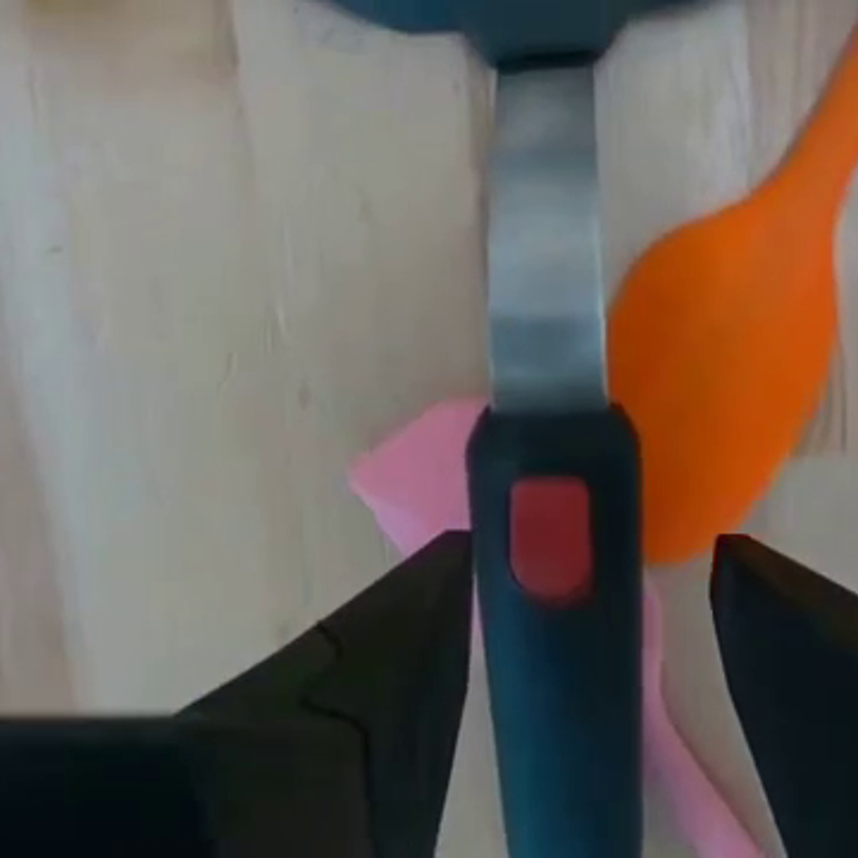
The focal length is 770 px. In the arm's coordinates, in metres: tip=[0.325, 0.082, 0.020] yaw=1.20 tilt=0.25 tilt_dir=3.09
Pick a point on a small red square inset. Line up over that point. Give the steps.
Small red square inset: pixel (551, 537)
Going straight down, the gripper lands at: (597, 555)
Offset right in the image ≈ -0.007 m
Offset up in the image ≈ 0.002 m
Image right, in the arm's axes = (cos(yaw), sin(yaw)) = (cos(1.20), sin(1.20)) = (0.362, 0.932)
Image up, in the arm's axes = (-sin(yaw), cos(yaw)) = (-0.932, 0.362)
Move = offset right × image right + offset up × image up = -0.007 × (0.362, 0.932) + 0.002 × (-0.932, 0.362) = (-0.004, -0.006) m
Goal = tip + move = (0.325, 0.082) + (-0.004, -0.006) = (0.321, 0.076) m
Length of the move = √((-0.004)² + (-0.006)²) = 0.007 m
Lined up to begin with (within 0.02 m)? 0.007 < 0.02, so yes
